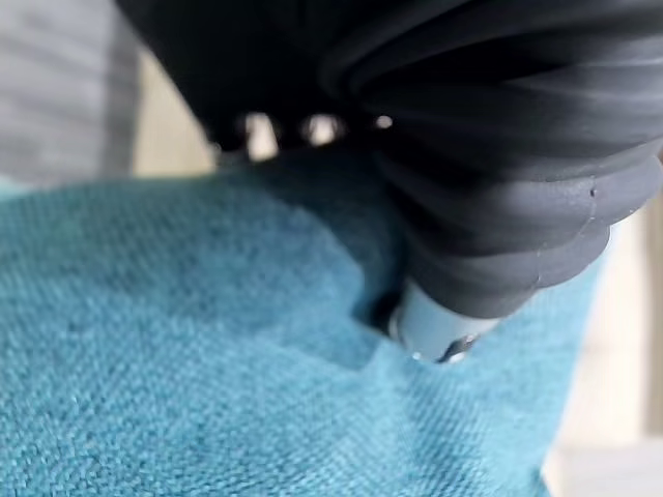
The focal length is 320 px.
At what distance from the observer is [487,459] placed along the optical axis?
10.1 centimetres

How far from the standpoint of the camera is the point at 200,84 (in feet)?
0.28

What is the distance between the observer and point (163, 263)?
0.08m

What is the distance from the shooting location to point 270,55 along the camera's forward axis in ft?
0.25

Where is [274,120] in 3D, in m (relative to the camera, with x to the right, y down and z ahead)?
(-0.020, -0.045, 0.099)

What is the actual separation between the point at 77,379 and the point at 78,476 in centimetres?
2.1

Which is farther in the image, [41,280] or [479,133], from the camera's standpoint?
[41,280]

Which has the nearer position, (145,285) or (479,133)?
(479,133)

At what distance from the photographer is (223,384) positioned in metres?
0.08

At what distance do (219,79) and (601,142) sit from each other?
85 mm

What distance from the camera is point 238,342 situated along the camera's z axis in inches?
3.17

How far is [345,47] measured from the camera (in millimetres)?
57

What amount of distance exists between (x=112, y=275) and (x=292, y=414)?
0.182 ft

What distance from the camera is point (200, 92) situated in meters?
0.09

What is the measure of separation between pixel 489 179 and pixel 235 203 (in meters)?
0.06

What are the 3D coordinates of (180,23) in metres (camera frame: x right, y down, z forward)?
(-0.034, -0.053, 0.071)

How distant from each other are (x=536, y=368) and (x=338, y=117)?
104mm

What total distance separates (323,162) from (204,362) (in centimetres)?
6.0

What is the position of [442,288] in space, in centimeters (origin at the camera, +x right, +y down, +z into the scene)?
(2.1, 0.4, 6.6)

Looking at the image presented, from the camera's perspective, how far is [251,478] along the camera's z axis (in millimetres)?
79
